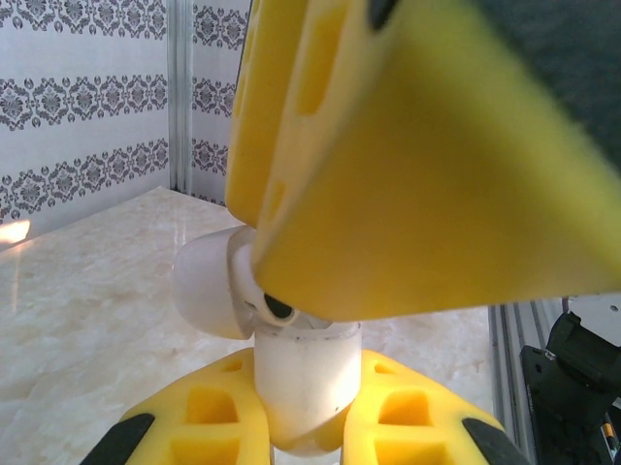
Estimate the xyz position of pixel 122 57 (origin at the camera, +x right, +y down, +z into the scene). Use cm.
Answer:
(-32.7, -32.2, 68.3)

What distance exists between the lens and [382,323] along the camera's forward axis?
1.785 ft

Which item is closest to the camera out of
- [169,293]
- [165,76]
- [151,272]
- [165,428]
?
[165,428]

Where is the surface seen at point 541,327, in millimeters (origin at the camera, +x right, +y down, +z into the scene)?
(369, 143, 586)

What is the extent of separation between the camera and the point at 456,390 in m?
0.451

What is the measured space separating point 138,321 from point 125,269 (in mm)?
121

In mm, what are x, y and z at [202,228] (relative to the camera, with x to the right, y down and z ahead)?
(-191, -14, 718)

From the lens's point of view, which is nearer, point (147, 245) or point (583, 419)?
point (583, 419)

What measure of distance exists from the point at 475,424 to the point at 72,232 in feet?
2.346

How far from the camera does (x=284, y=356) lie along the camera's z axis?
70mm

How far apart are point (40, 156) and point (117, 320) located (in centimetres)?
31.9

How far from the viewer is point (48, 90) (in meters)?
0.580

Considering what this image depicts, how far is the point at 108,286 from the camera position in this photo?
0.531 meters

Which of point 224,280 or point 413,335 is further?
point 413,335

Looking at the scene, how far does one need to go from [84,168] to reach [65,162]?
3.9cm

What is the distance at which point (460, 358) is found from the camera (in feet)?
1.641

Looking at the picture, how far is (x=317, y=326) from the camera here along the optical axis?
0.067m

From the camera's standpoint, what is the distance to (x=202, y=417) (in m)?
0.077

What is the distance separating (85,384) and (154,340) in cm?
8.5

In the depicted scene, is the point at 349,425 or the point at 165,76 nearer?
the point at 349,425

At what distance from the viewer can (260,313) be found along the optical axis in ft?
0.228

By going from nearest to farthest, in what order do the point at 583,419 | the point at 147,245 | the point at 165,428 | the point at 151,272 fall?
the point at 165,428
the point at 583,419
the point at 151,272
the point at 147,245

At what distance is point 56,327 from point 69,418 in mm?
136
